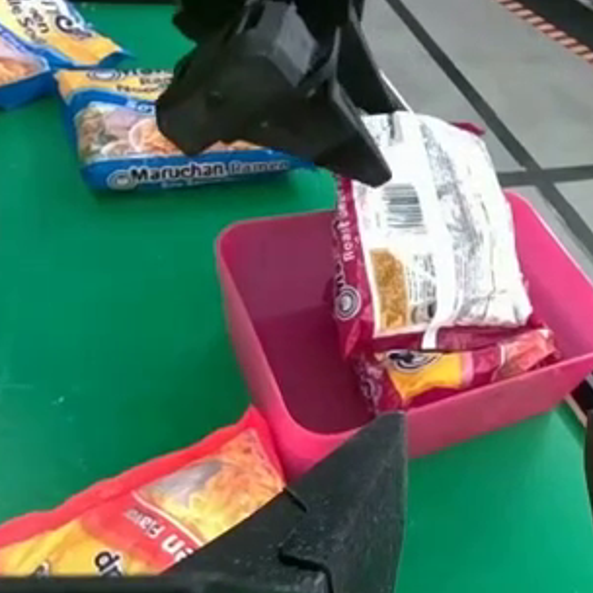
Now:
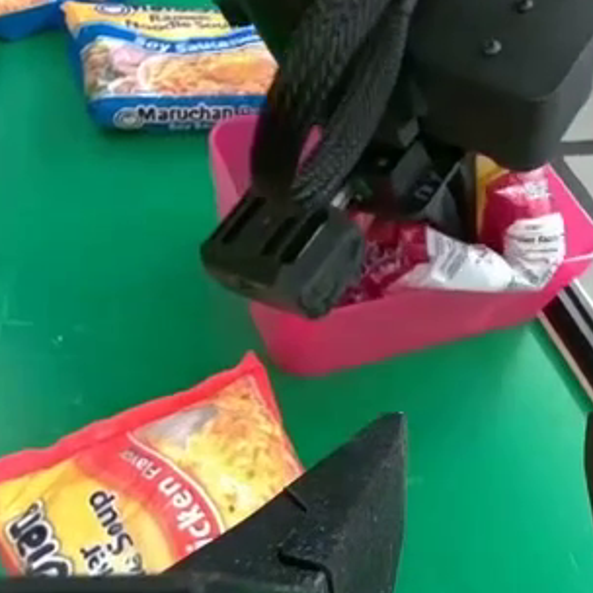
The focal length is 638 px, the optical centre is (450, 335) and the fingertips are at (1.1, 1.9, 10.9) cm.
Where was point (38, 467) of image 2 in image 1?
[44, 528]
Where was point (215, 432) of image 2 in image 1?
[218, 487]
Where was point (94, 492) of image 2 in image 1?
[99, 552]
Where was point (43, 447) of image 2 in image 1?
[49, 509]
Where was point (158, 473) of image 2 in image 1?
[162, 531]
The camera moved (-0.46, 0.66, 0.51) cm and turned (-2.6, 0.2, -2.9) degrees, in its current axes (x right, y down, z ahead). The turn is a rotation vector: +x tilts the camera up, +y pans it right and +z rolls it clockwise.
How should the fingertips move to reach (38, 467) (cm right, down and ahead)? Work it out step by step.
Match in image 1: (44, 528)
Lens distortion: small, but the point shifts too little to triangulate reliably
Depth ≈ 24.2 cm
Right of the camera ≈ -15.8 cm
Down from the camera ≈ 5.1 cm
Offset = (right, down, depth) − fingertips = (-15.8, 5.1, 24.2) − (1.1, 1.9, 10.9) = (-16.9, 3.2, 13.3) cm
If I closed now, would that point be between the fingertips? no
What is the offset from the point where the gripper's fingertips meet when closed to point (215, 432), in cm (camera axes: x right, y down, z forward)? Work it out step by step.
Match in image 1: (218, 487)
Lens distortion: small, but the point shifts too little to triangulate reliably
Depth ≈ 25.2 cm
Right of the camera = (x − centre x) × depth / focal length = (215 − 450) × 25.2 / 638 = -9.3 cm
Down from the camera = (y − centre y) × depth / focal length = (432 − 335) × 25.2 / 638 = 3.8 cm
Offset = (right, down, depth) − fingertips = (-9.3, 3.8, 25.2) − (1.1, 1.9, 10.9) = (-10.4, 1.9, 14.3) cm
If I closed now, would that point be between the fingertips? no
